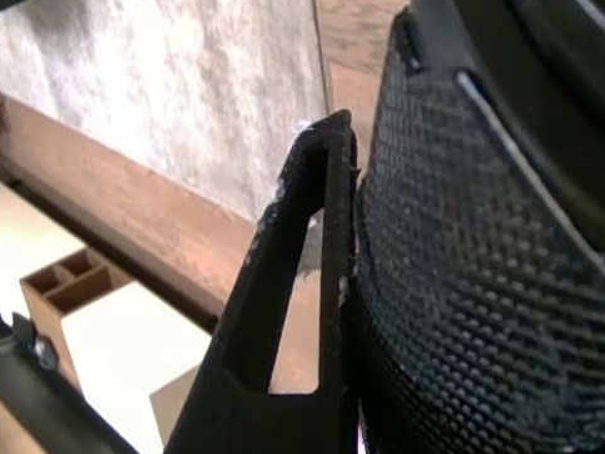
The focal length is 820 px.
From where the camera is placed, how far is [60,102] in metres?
3.200

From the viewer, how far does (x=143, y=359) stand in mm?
2776

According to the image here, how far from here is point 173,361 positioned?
2.748m

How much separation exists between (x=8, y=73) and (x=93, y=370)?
1399 mm

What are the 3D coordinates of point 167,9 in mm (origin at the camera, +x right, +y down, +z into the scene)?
(-385, -626, 2326)

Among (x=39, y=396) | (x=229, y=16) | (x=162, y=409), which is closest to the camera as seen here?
(x=229, y=16)

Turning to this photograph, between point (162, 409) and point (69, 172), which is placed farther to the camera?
point (69, 172)

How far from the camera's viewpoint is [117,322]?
2957 mm

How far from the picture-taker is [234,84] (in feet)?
7.320

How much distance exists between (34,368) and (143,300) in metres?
0.739

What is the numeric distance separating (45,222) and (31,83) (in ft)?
2.004

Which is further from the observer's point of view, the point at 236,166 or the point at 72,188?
the point at 72,188

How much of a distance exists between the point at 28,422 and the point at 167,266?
2.652ft

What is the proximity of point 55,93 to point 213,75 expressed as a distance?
1160 mm

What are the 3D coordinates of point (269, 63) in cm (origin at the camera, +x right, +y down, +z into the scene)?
(-8.1, -42.0, 206.5)

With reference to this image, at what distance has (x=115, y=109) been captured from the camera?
2.856m

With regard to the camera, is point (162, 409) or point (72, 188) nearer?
point (162, 409)

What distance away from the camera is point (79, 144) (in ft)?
10.696

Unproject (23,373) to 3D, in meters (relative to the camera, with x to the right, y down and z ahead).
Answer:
(-1.135, 0.591, 3.449)

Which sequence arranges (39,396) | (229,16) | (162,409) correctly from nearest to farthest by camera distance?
(229,16) → (162,409) → (39,396)

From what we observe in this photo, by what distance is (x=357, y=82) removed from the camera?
6.015ft

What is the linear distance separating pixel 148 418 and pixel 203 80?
1.120 m

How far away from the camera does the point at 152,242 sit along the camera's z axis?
3142 millimetres
